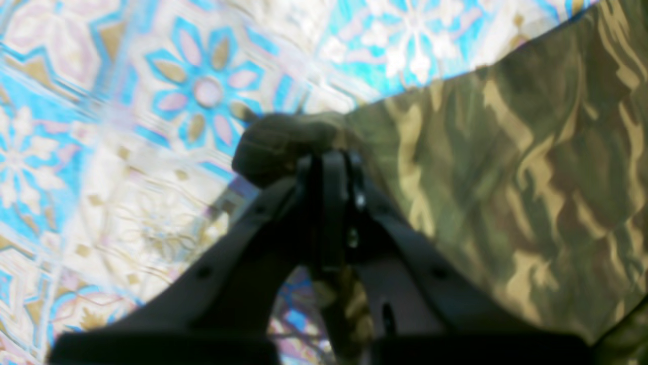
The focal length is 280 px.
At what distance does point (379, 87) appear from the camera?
0.564ft

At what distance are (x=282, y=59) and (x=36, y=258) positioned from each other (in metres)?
0.205

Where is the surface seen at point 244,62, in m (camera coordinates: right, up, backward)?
(-0.051, 0.074, -0.166)

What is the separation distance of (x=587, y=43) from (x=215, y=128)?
0.776ft

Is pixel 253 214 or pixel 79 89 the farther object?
pixel 79 89

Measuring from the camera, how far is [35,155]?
0.539ft

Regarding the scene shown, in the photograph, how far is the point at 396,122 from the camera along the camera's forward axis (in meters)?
0.166

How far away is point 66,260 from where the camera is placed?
177 mm

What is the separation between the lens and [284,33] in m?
0.164

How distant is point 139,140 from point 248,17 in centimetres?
10.0

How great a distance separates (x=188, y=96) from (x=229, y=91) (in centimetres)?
2.5

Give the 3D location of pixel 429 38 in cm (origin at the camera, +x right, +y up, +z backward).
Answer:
(6.1, 9.0, -16.7)

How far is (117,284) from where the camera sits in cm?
17.9

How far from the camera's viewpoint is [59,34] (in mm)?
154

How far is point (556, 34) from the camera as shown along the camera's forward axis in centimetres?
16.8

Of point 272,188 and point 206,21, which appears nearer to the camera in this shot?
point 272,188

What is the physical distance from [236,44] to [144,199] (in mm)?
113

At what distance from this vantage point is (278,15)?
0.162m

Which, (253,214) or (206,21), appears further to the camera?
(206,21)

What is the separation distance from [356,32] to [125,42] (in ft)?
0.444

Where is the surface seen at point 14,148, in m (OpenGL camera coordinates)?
(-0.191, 0.022, -0.163)
